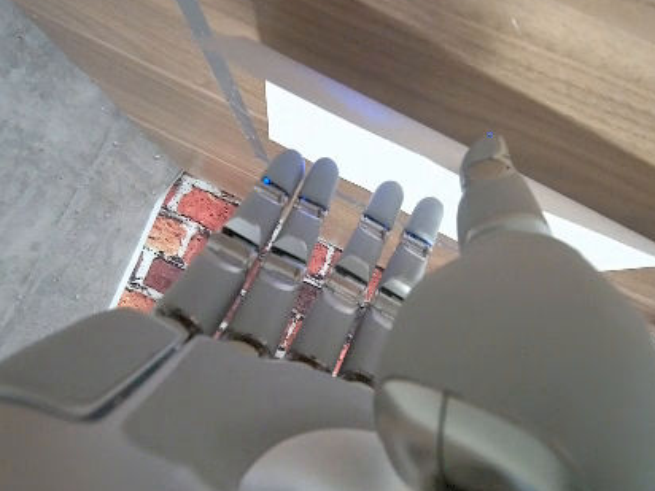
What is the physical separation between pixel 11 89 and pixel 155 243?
0.315 metres

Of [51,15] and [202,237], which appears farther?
[202,237]

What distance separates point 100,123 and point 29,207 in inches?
4.96

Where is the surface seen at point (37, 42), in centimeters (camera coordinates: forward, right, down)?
(37.8, -27.9, -18.0)

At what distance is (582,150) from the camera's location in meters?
0.167

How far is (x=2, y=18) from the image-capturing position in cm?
34.5

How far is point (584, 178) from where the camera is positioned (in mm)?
183

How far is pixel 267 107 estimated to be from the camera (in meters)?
0.277

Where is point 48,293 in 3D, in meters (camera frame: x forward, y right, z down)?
(0.510, -0.381, 0.063)

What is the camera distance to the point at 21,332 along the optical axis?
0.491 m

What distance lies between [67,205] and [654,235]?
1.961ft

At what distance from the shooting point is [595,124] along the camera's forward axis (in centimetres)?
15.3

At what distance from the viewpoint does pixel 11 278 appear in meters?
0.451

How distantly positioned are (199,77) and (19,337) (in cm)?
43.4

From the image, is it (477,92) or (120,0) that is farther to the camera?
(120,0)

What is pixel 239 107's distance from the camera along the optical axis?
0.309 metres

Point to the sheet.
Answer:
(360, 135)

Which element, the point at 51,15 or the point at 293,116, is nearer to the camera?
the point at 293,116
